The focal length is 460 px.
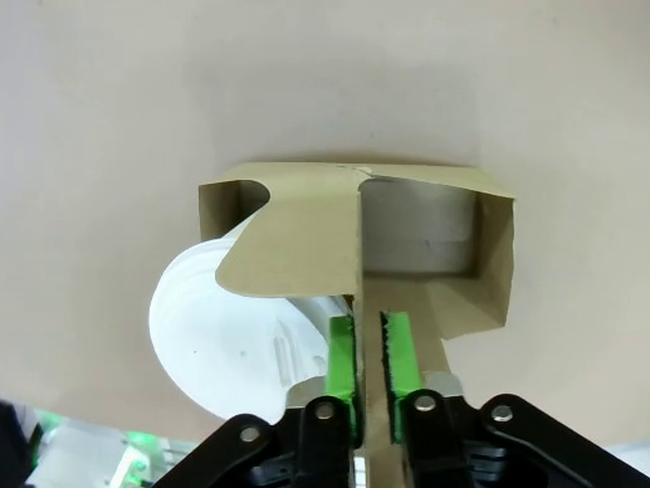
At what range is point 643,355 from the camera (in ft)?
1.152

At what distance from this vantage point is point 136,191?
34.3 cm

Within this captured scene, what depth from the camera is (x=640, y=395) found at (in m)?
0.366

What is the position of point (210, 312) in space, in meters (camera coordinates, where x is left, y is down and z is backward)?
(0.053, 0.032, -0.204)

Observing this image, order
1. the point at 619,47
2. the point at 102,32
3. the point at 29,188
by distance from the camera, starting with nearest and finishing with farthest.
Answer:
the point at 619,47 → the point at 102,32 → the point at 29,188

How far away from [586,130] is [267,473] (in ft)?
1.061

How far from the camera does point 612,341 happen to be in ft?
1.145

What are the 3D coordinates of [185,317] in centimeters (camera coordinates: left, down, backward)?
(6.7, 3.5, -20.9)

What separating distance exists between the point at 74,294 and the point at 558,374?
44.8cm

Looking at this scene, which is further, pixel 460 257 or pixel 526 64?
pixel 460 257

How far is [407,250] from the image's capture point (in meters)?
0.339

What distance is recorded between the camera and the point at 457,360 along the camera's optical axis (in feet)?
1.198

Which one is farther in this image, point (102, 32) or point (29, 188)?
point (29, 188)

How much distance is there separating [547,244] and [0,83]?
1.613 feet

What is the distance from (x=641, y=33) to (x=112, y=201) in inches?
17.62

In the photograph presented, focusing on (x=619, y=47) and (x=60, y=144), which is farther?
(x=60, y=144)

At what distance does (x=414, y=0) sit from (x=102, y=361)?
414mm

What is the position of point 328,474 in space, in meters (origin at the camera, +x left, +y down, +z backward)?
(0.000, 0.045, -0.081)

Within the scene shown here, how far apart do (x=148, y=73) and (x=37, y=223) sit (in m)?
0.176

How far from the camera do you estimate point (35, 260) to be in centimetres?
37.2

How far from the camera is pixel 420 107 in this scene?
306mm

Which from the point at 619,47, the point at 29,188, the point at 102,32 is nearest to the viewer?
the point at 619,47

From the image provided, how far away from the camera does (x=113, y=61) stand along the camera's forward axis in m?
0.312
